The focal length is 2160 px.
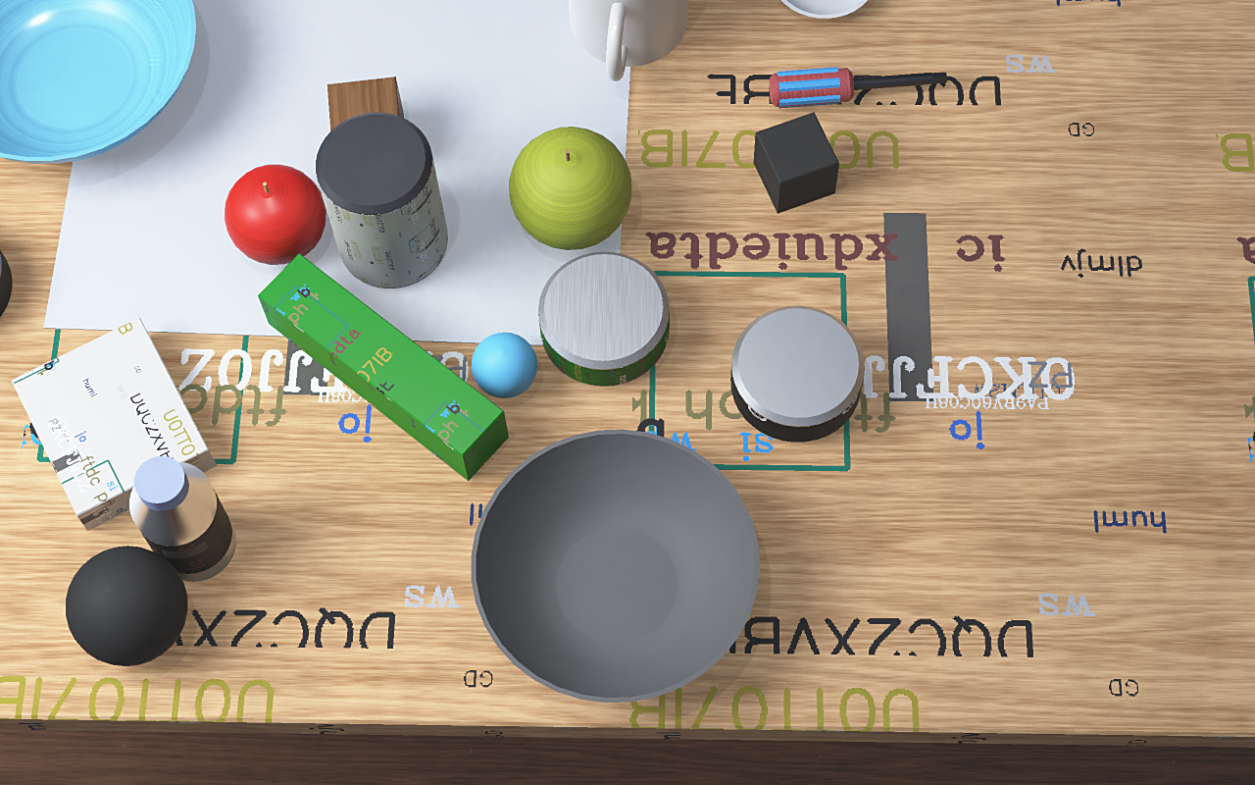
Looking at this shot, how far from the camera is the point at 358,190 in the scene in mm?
1351

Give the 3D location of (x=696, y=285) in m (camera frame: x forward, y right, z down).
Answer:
(1.444, 0.046, -0.072)

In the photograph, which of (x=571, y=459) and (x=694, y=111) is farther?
(x=694, y=111)

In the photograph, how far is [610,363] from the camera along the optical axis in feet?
4.537

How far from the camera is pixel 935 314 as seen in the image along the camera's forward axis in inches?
56.35

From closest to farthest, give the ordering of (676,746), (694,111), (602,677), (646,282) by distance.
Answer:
(602,677), (646,282), (694,111), (676,746)

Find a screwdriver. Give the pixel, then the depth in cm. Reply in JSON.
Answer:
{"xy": [835, 85], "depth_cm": 147.8}

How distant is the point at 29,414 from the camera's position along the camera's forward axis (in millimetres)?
1384

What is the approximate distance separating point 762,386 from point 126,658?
427 mm

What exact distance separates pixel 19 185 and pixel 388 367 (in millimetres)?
315

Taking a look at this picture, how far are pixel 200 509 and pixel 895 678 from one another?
0.435m

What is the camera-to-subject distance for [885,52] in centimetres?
151.6

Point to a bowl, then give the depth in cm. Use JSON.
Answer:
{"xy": [615, 565], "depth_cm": 136.0}

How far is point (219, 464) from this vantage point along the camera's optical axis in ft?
4.585

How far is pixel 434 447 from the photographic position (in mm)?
1381

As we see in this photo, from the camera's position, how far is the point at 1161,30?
1.518 m

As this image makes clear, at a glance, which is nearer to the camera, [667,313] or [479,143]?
[667,313]

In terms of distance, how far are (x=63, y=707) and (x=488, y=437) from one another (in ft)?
1.019

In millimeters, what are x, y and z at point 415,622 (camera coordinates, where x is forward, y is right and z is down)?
(1351, -133, 144)
